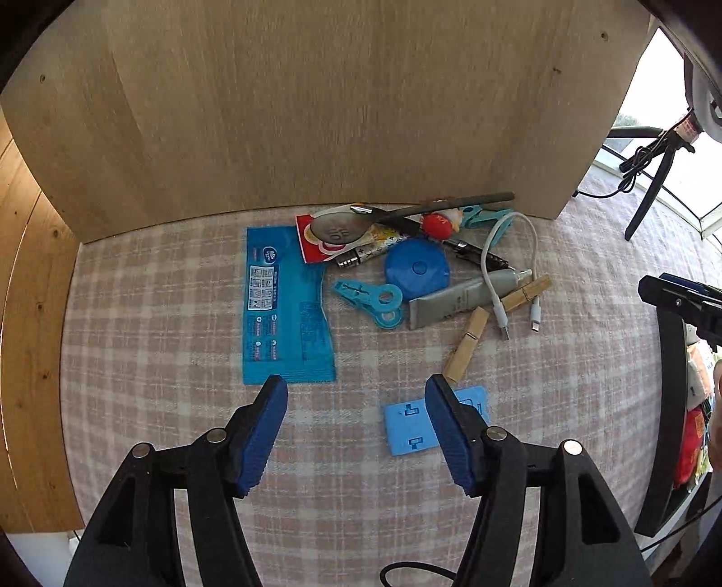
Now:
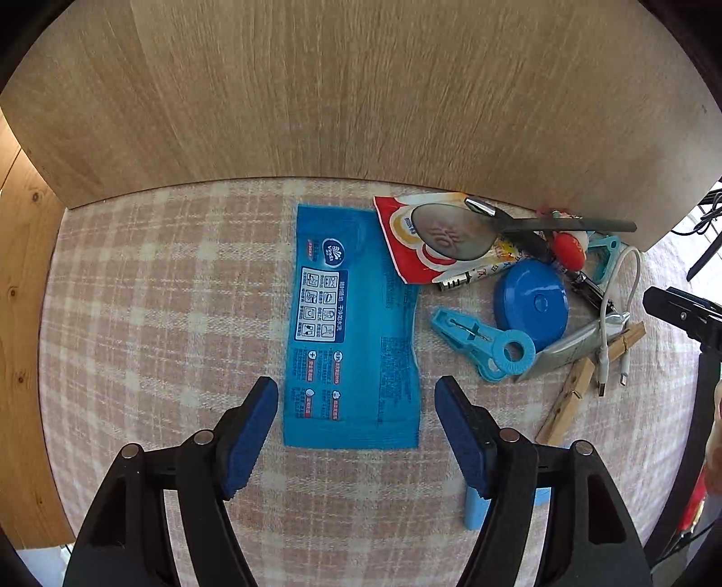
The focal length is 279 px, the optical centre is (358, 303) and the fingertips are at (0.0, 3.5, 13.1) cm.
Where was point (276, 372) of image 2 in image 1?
[237, 334]
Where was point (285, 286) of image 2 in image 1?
[241, 279]
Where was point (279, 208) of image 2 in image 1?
[236, 231]
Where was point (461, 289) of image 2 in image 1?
[357, 267]
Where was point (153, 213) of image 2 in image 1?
[153, 243]
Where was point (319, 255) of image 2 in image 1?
[261, 257]
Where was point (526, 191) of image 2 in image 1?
[414, 191]
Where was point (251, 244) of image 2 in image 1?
[220, 256]
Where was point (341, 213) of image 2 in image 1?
[274, 229]
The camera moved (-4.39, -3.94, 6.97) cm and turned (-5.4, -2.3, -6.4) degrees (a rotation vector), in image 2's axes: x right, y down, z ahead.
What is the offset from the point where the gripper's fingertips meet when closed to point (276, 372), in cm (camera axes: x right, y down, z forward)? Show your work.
Same point in image 1: (237, 334)
Lens distortion: small
Corrected for the turn = (237, 334) rotated by (5.4, 2.3, 6.4) degrees = (249, 295)
Shift in y = 295 − 372 = -77 px
Pixels from centre = 295 − 303 = -8 px
Depth = (focal length × move down − pixels from centre × move ahead) ÷ shift = (279 × (-3.94) − (-8) × 6.97) ÷ (-77) = (-1099.26 − (-55.76)) ÷ (-77) = -1043.5 ÷ (-77) = 13.6 cm
Right of the camera ≈ -4.2 cm
Down from the camera ≈ 3.5 cm
From the fingertips = (right, down, depth) − fingertips = (-4.2, 3.5, 13.6) − (0.0, 3.5, 13.1) = (-4.2, 0.0, 0.5) cm
Is that point where the fingertips would close? maybe
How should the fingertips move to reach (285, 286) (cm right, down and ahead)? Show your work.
Same point in image 1: (241, 279)
Lens distortion: too large to triangulate
Depth ≈ 13.6 cm
Right of the camera ≈ -3.7 cm
Down from the camera ≈ -0.9 cm
From the fingertips = (right, down, depth) − fingertips = (-3.7, -0.9, 13.6) − (0.0, 3.5, 13.1) = (-3.7, -4.4, 0.5) cm
Is that point where the fingertips would close? no
